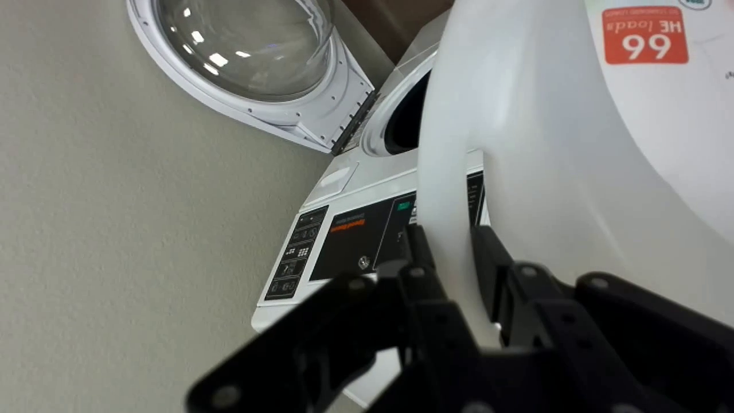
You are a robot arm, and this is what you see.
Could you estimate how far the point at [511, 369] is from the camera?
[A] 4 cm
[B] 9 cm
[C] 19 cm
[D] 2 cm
[B] 9 cm
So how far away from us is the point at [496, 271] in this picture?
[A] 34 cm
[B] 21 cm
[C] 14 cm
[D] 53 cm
[C] 14 cm
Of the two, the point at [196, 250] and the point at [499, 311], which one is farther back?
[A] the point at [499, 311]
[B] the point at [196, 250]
[B] the point at [196, 250]
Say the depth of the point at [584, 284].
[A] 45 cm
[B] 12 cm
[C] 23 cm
[B] 12 cm
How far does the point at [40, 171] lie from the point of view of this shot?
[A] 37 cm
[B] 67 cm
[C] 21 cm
[B] 67 cm
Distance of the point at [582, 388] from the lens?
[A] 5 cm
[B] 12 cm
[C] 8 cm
[C] 8 cm
